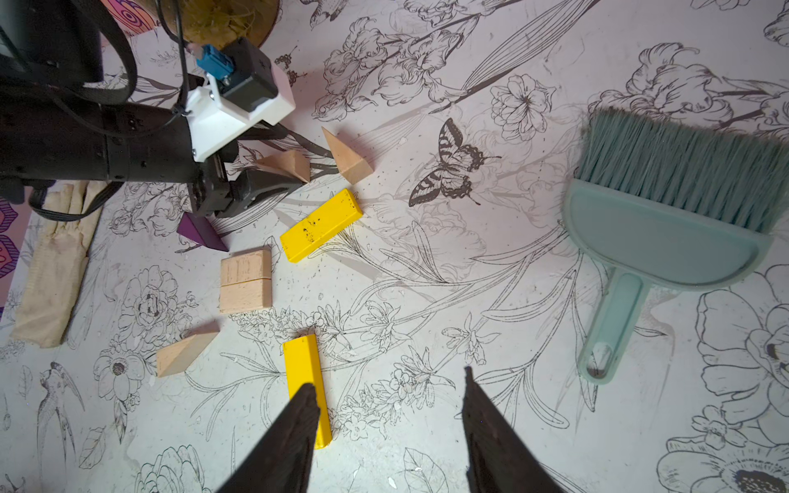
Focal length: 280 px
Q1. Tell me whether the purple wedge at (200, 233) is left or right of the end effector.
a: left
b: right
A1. a

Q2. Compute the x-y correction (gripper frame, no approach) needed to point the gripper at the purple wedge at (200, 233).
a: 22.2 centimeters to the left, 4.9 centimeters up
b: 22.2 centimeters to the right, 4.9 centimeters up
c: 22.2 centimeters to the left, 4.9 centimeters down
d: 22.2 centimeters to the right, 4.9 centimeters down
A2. c

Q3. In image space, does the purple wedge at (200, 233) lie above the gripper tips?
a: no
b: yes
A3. b

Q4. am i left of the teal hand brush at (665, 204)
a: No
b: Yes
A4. b

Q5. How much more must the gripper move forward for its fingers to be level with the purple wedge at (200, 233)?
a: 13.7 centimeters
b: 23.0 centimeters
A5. b

